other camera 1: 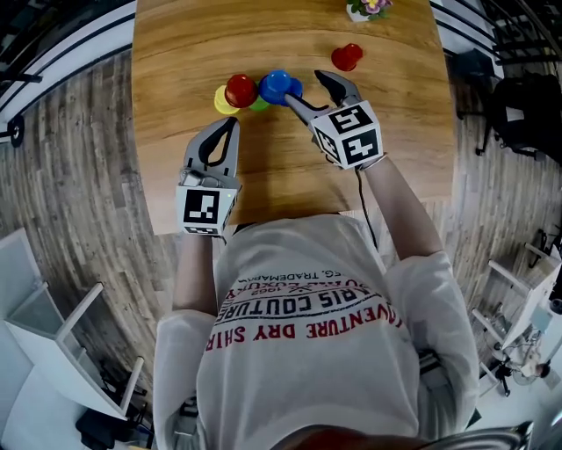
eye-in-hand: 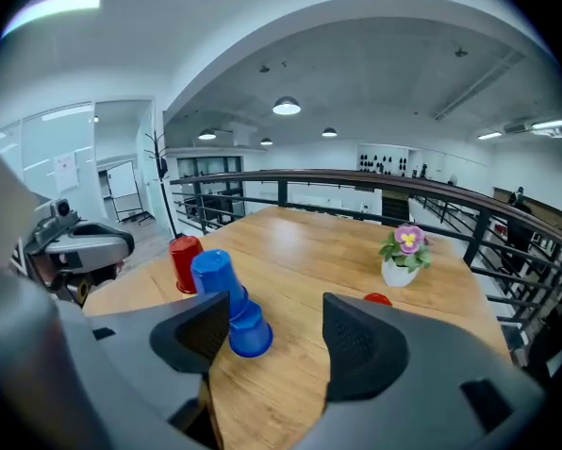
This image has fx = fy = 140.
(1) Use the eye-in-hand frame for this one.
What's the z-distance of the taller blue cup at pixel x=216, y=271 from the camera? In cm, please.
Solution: 14 cm.
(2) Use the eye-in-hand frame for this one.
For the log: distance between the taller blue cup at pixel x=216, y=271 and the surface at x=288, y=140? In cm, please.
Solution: 693 cm.
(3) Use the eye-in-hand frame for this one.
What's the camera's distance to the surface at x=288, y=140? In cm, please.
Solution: 588 cm.
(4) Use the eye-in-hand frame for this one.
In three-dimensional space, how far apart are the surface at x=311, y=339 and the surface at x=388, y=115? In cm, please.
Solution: 649 cm.
